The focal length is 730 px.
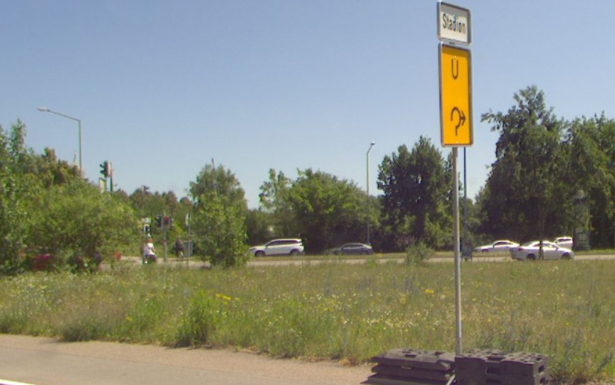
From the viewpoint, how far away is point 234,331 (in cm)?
995

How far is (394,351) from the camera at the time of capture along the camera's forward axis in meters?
8.60

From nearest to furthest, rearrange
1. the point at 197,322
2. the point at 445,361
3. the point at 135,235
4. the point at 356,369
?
the point at 445,361 → the point at 356,369 → the point at 197,322 → the point at 135,235

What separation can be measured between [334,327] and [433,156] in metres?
59.0

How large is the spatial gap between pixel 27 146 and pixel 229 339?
19.2 m

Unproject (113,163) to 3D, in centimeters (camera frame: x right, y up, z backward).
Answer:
(-1145, 161, -4622)

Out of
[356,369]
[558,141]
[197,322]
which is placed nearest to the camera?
[356,369]

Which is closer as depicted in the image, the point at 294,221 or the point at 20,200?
the point at 20,200

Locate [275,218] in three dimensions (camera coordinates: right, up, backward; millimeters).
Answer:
(-2937, -2502, -72531)

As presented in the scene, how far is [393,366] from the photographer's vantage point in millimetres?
7124

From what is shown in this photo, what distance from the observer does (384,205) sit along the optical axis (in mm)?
71214

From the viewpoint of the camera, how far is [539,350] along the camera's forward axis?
7122mm

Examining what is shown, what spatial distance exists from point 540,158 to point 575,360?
38.5 m

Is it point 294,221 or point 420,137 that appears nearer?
point 420,137

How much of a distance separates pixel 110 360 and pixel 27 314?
12.5 ft

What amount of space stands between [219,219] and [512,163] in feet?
63.4

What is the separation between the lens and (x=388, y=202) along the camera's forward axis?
71.1m

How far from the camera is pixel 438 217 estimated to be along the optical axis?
78.0m

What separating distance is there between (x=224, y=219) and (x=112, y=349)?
22418 millimetres

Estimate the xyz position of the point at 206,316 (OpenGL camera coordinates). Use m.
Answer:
(-1.36, -1.65, -10.25)

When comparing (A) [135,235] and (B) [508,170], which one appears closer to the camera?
(A) [135,235]

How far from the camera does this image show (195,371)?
8.30 metres

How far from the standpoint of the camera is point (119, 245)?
27.8m
